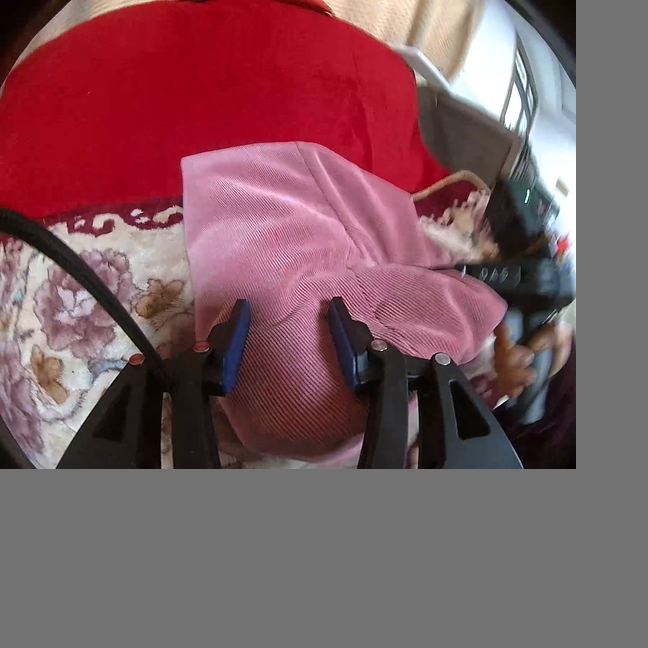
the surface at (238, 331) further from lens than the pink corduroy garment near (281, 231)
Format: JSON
{"estimate": false}
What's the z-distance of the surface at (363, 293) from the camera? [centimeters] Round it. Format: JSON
{"estimate_cm": 13}
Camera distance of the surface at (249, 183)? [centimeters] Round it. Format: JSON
{"estimate_cm": 19}
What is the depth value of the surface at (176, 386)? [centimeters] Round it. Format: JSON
{"estimate_cm": 5}
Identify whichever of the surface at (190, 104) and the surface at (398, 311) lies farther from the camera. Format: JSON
{"estimate": "surface at (190, 104)"}
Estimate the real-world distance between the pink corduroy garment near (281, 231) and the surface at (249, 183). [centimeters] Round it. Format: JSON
{"estimate_cm": 6}
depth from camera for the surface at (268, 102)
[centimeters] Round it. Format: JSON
{"estimate_cm": 35}
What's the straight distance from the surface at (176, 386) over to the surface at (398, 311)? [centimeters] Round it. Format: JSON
{"estimate_cm": 12}
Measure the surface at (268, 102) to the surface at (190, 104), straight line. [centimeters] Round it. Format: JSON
{"estimate_cm": 15}
